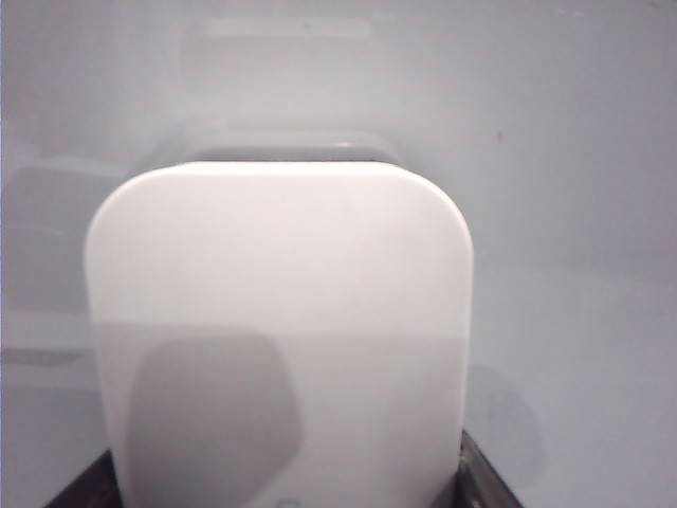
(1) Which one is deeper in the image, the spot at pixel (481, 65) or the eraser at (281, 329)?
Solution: spot at pixel (481, 65)
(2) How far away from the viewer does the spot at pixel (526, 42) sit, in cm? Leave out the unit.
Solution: 9.7
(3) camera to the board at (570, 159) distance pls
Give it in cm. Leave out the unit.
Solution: 10.4
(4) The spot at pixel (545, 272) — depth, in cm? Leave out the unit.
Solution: 11.1
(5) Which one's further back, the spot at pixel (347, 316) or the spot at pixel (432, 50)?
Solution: spot at pixel (432, 50)
